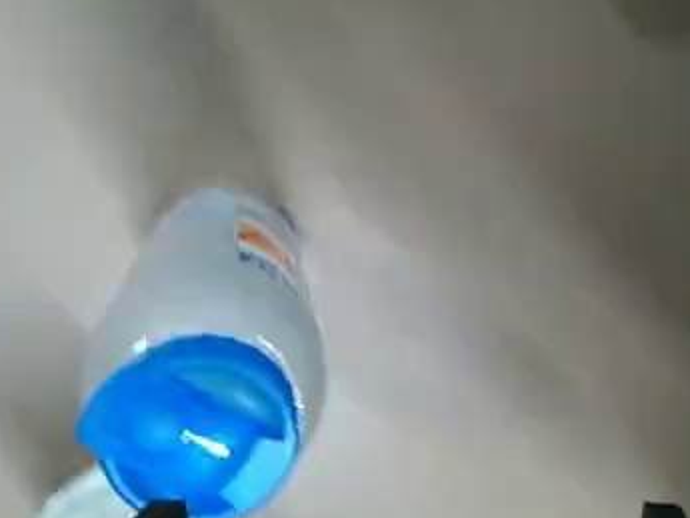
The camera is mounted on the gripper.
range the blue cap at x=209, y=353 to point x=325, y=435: 29 centimeters
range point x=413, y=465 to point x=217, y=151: 25 centimeters
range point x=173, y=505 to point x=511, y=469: 45 centimeters
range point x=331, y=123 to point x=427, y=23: 8 centimeters
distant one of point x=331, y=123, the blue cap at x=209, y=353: point x=331, y=123
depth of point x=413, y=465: 54 centimeters
